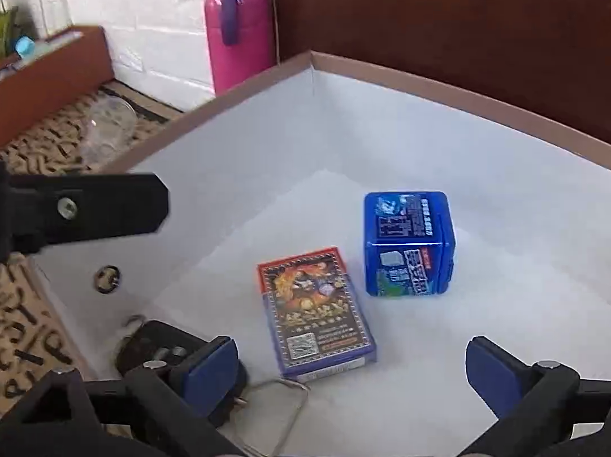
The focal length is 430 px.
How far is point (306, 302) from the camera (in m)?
0.27
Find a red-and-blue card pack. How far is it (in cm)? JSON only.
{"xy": [317, 311], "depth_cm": 26.6}
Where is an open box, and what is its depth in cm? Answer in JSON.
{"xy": [484, 102], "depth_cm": 25.5}
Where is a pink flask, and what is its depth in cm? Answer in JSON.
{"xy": [238, 29], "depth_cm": 31.5}
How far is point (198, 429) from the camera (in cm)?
6.7
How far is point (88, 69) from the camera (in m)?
0.59
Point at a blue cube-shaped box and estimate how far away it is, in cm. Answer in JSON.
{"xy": [408, 243], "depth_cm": 25.5}
